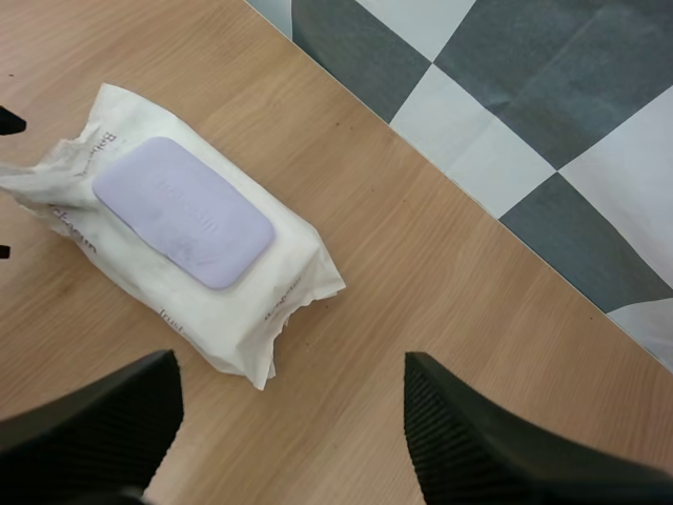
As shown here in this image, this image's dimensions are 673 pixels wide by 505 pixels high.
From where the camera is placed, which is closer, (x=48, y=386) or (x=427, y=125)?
(x=48, y=386)

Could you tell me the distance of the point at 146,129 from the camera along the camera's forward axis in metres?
0.299

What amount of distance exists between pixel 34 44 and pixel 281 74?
21.8cm

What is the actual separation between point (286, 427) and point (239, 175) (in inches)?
7.65

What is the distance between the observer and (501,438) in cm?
6.9

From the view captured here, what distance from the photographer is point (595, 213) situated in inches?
14.81

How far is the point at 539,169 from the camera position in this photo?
15.20 inches

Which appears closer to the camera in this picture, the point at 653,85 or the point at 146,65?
the point at 653,85

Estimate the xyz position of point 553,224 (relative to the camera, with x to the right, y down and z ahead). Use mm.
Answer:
(218, -33, 411)

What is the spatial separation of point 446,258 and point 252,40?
304 millimetres

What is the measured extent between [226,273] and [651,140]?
1.102 ft

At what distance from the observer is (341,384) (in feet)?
1.091

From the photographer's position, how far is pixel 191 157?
29.2cm

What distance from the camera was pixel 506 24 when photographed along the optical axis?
332 mm

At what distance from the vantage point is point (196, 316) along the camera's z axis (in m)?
0.257

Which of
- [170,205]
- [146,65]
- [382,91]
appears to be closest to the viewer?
[170,205]

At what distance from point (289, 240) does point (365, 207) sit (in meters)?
0.124

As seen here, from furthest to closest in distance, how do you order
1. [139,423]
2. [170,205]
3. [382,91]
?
[382,91] → [170,205] → [139,423]

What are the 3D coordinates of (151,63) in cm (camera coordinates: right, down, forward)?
(-17.7, -18.3, 38.3)

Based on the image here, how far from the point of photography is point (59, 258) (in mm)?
304

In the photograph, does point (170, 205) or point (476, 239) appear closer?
point (170, 205)

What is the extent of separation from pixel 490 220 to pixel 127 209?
0.348 m

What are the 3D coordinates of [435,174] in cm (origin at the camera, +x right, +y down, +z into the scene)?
(10.4, -8.9, 43.7)
